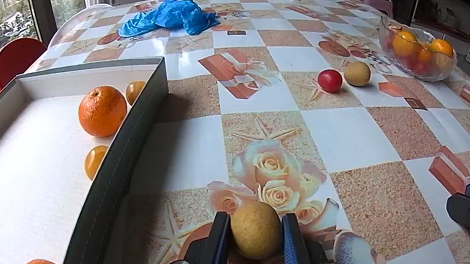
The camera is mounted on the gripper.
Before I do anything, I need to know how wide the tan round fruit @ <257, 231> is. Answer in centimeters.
Roughly 2.2 centimeters.

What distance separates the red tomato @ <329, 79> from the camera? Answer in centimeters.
Somewhere near 21.3 centimeters.

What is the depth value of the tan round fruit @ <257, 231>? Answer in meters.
Maybe 0.105 meters.

